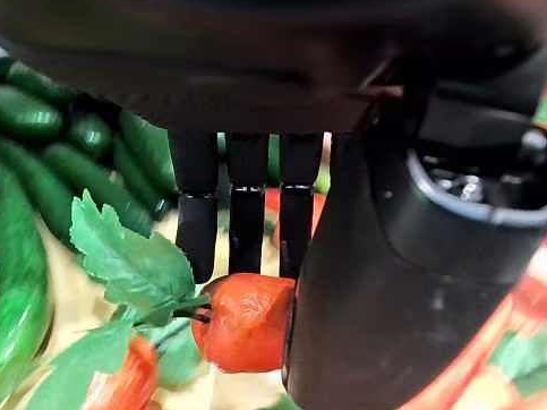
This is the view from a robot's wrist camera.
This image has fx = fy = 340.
Estimate depth: point (125, 342). Roughly is fine.
Roughly 14 centimetres from the viewpoint.

is point (324, 369) nearer to camera compared to point (179, 177)
yep

Is the separation between point (176, 102) and the camera under 4 centimetres?
nope

please estimate depth for point (70, 144)
Roughly is fine.
Its depth is about 33 centimetres.

Is the distance from the camera to point (202, 101) smaller than the distance from the camera to point (516, 352)?
yep

